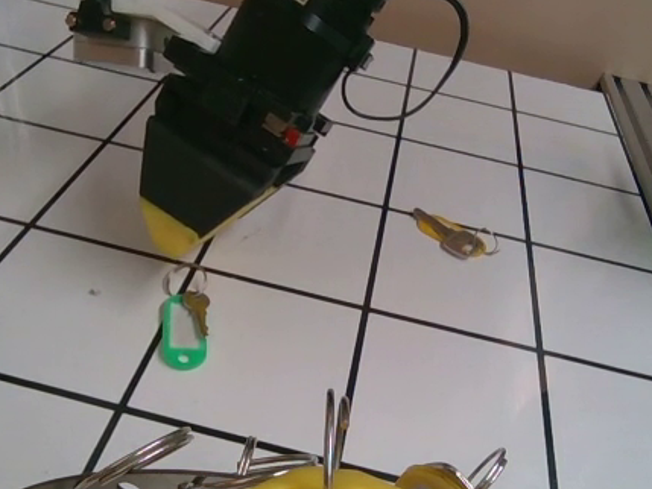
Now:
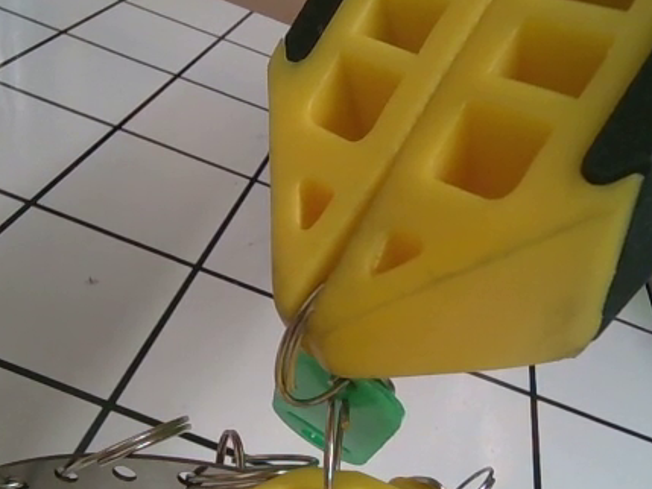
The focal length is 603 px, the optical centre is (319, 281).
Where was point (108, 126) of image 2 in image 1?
[98, 141]
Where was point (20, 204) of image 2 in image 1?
[20, 227]
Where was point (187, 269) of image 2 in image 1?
[185, 269]
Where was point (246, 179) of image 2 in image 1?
hidden
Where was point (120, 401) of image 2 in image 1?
[131, 403]
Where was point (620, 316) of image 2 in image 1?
[626, 261]
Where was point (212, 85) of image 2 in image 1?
hidden
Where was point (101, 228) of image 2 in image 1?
[98, 241]
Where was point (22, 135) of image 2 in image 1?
[16, 162]
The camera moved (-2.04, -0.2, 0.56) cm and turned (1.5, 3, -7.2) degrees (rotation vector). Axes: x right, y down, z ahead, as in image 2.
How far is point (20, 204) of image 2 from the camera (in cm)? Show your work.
Same point in image 1: (20, 227)
Lens distortion: small
Without the rotation = (20, 227) rotated by (-1.5, -3, 7.2) degrees = (-11, 202)
Shift in x = -11 − 20 = -31 px
Pixels from centre = -11 − 319 = -330 px
Depth = (focal length × move right − pixels from centre × move ahead) / shift = (603 × (-2.04) − (-330) × 0.56) / (-31) = (-1230.12 − (-184.8)) / (-31) = -1045.32 / (-31) = 33.7 cm
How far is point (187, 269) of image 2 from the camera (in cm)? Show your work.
Same point in image 1: (185, 269)
Lens distortion: small
Without the rotation = (185, 269) rotated by (-1.5, -3, 7.2) degrees = (153, 266)
Shift in x = 153 − 187 = -34 px
Pixels from centre = 153 − 319 = -166 px
Depth = (focal length × move right − pixels from centre × move ahead) / shift = (603 × (-2.04) − (-166) × 0.56) / (-34) = (-1230.12 − (-92.96)) / (-34) = -1137.16 / (-34) = 33.4 cm
